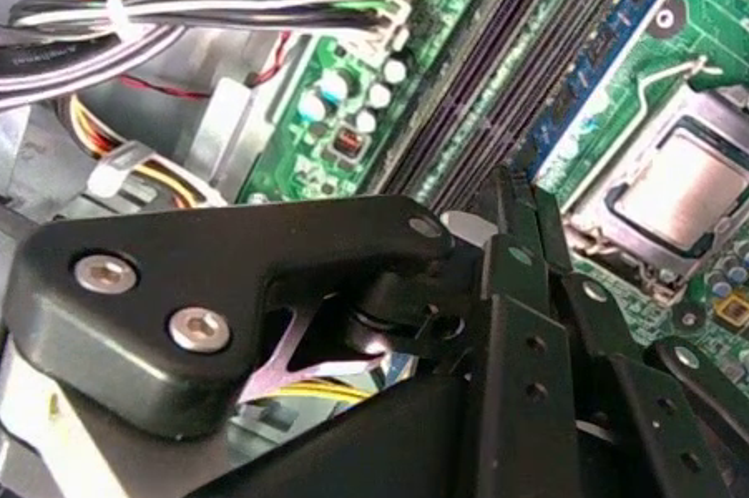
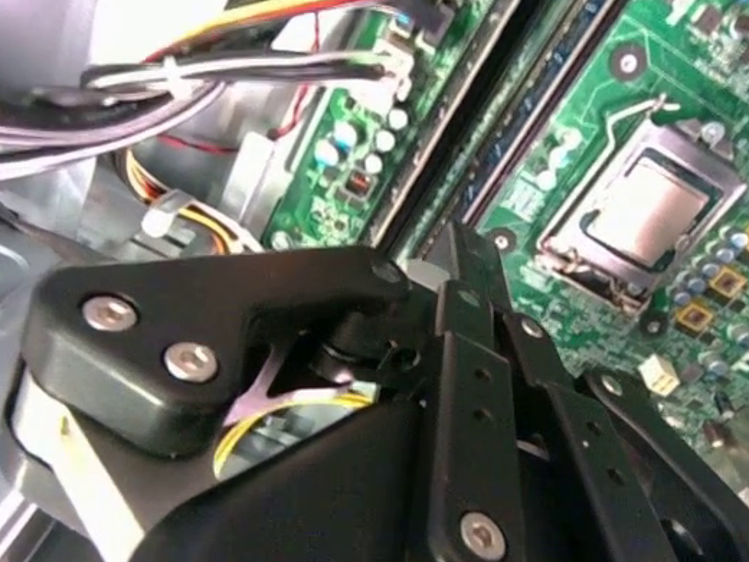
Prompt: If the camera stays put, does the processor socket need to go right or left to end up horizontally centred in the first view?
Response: Left

